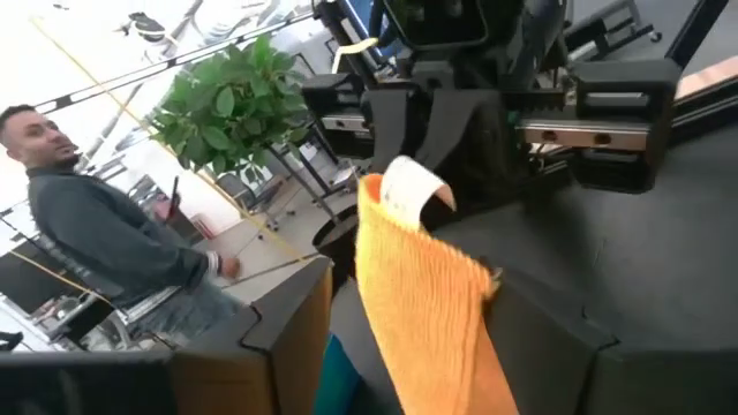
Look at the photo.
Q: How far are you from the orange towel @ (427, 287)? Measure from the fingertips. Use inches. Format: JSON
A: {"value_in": 0.4}
